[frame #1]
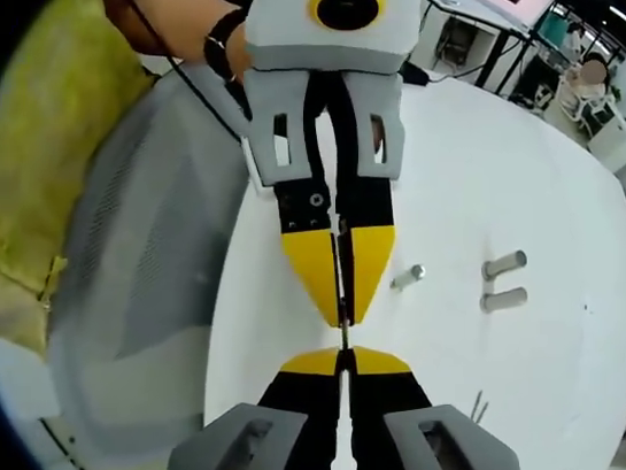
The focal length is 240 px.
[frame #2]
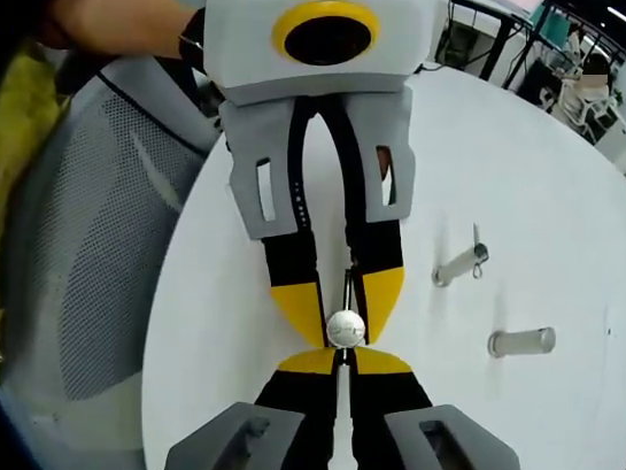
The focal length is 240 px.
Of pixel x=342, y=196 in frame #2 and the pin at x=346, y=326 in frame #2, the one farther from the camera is pixel x=342, y=196 in frame #2.
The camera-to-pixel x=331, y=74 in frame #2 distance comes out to 2.8 inches.
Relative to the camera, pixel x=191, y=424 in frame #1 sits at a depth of 8.0 inches.
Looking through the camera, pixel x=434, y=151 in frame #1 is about 12.1 inches away.
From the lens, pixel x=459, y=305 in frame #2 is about 6.7 inches away.
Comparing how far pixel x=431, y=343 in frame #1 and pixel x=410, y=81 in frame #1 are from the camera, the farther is pixel x=410, y=81 in frame #1.
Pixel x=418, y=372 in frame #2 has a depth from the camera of 5.9 inches.
